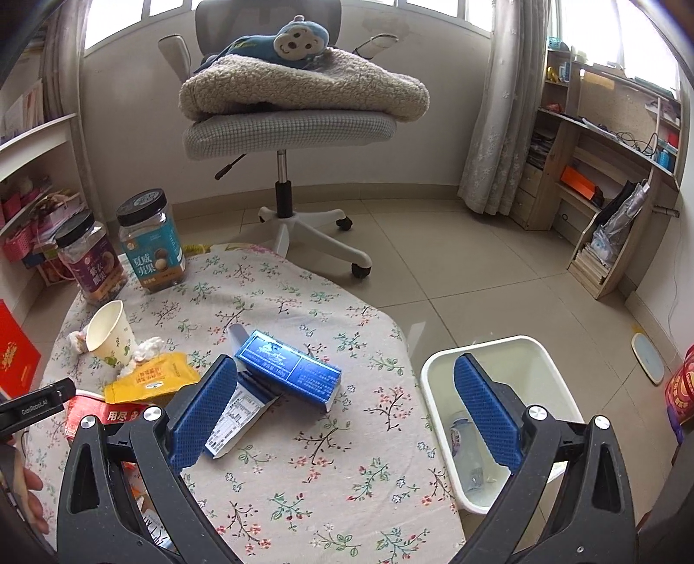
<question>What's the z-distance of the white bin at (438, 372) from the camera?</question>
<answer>Around 331 mm.</answer>
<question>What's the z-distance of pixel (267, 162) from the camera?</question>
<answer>Around 1118 mm.</answer>
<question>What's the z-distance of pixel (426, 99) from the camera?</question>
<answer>Around 505 mm.</answer>
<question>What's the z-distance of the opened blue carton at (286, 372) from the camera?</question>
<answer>Around 241 mm.</answer>
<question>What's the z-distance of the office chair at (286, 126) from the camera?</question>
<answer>Around 406 mm.</answer>
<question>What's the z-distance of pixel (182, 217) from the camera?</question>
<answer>Around 1145 mm.</answer>
